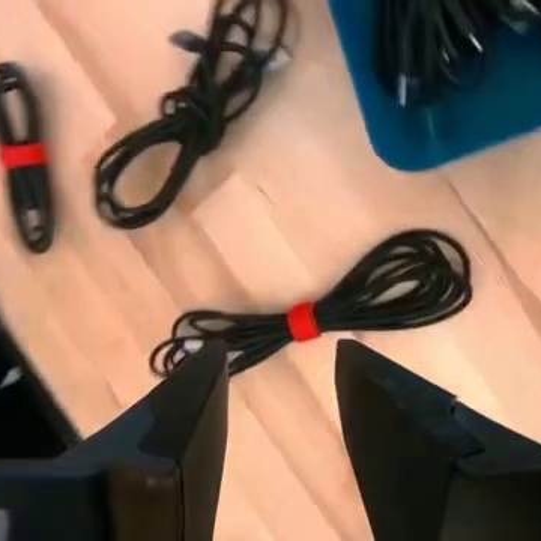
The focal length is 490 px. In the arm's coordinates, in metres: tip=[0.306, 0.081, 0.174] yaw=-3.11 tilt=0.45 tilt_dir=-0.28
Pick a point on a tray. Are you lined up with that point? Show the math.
Tray: at (439, 132)
Spot straight below the gripper: (394, 241)
Gap right in the image ≈ 0.018 m
Gap up in the image ≈ 0.057 m
Image right, in the arm's axes = (cos(yaw), sin(yaw)) = (cos(-3.11), sin(-3.11)) = (-1.000, -0.032)
Image up, in the arm's axes = (-sin(yaw), cos(yaw)) = (0.032, -1.000)
Move = gap right · image right + gap up · image up = 0.018 · (-1.000, -0.032) + 0.057 · (0.032, -1.000) = (-0.016, -0.058) m
Goal = tip + move = (0.306, 0.081) + (-0.016, -0.058) = (0.290, 0.023) m
Distance to move = √((-0.016)² + (-0.058)²) = 0.060 m
Lined up (within 0.02 m)? 0.060 ≥ 0.02, so no
